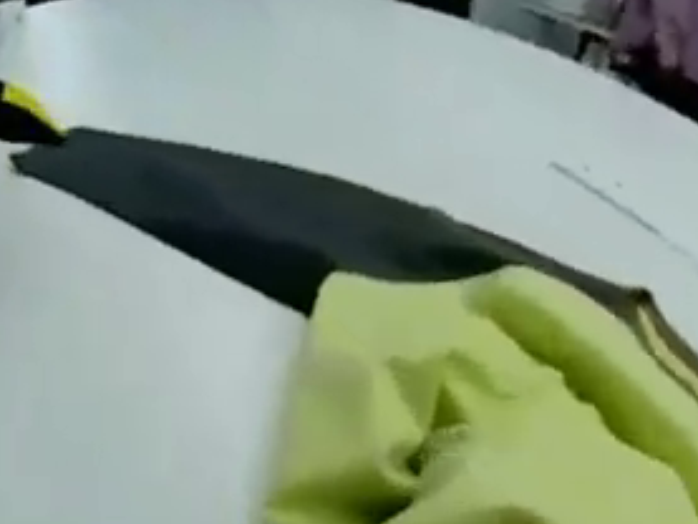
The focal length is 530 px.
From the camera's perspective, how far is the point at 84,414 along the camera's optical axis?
0.195 metres

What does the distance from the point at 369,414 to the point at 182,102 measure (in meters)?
0.427

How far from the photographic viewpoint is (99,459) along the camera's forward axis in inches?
7.03

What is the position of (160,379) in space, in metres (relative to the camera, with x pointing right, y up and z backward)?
(-0.081, -0.049, -0.215)

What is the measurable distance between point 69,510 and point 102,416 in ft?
0.146

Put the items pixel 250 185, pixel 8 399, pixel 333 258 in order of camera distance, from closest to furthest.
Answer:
pixel 8 399 < pixel 333 258 < pixel 250 185

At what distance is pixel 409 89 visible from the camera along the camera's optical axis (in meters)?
0.587

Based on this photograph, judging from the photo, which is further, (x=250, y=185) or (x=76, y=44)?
(x=76, y=44)

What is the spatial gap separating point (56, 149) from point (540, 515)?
1.447ft

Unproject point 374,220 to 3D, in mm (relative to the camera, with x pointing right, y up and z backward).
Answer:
(16, 26, -336)

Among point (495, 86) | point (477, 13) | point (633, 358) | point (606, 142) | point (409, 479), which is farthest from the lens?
point (477, 13)

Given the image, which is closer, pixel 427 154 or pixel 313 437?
pixel 313 437

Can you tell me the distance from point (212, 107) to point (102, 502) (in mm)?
403

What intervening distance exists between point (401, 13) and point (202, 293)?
99.8cm

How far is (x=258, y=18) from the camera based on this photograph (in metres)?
0.891

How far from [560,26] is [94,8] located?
2.358 m

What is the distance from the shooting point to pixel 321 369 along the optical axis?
0.666ft

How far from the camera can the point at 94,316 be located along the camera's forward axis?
243 mm

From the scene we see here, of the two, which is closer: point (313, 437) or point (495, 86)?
point (313, 437)

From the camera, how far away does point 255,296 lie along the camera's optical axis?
0.874ft

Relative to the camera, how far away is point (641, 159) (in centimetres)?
52.5

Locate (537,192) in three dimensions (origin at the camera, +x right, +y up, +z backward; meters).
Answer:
(0.149, 0.059, -0.405)

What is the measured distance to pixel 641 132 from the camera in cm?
61.9
